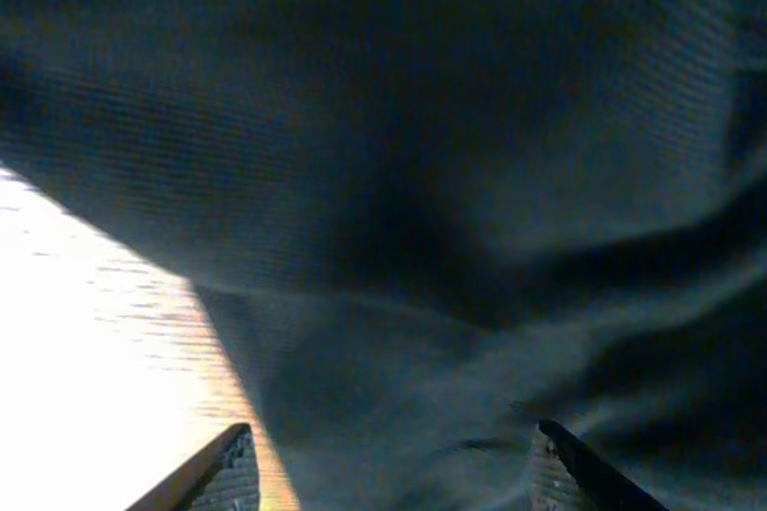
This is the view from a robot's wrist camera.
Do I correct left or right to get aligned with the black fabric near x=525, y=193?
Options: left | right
right
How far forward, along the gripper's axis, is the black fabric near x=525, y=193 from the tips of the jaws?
1.3 cm
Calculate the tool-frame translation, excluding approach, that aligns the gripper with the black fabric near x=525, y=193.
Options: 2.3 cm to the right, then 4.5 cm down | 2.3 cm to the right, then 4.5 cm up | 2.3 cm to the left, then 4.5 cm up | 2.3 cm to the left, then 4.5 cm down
2.3 cm to the right, then 4.5 cm up
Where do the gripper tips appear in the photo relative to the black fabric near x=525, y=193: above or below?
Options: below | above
below
